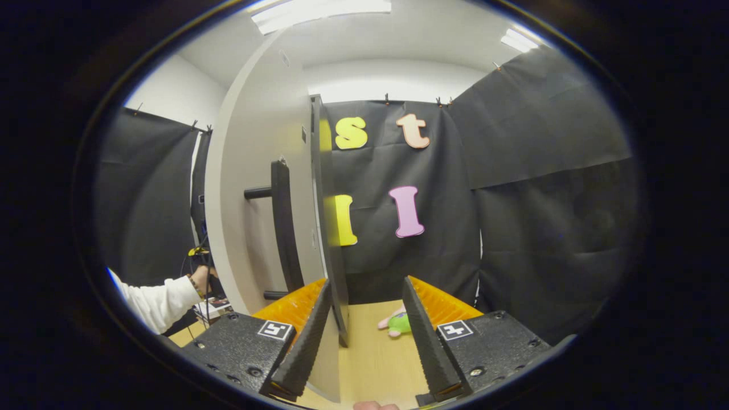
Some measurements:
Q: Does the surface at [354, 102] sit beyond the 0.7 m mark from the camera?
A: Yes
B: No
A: A: Yes
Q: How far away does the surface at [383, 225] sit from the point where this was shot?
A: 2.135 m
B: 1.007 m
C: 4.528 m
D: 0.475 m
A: B: 1.007 m
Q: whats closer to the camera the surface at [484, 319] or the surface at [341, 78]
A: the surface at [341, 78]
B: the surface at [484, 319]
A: B: the surface at [484, 319]
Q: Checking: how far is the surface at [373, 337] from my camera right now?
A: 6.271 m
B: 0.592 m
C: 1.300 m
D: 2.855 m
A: B: 0.592 m
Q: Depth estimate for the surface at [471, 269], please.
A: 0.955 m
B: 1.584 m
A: A: 0.955 m
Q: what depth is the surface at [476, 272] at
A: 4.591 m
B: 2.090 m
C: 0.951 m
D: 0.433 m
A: C: 0.951 m
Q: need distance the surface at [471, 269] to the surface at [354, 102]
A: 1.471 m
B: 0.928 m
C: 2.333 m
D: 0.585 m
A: A: 1.471 m
